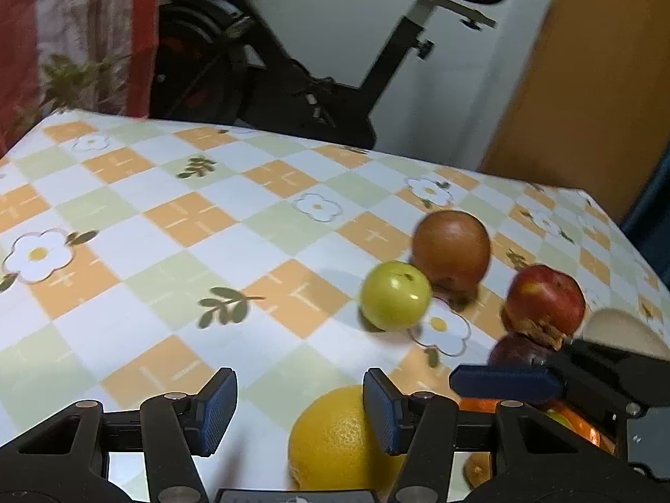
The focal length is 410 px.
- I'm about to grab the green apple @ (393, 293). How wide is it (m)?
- About 0.045 m, judging by the image.
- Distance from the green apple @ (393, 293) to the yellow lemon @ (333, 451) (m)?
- Straight line: 0.121 m.
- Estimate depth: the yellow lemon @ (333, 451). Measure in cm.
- Its depth is about 14.3 cm.
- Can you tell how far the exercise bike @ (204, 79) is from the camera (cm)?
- Somewhere near 100.8 cm.
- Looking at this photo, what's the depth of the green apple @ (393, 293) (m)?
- That's 0.240 m.
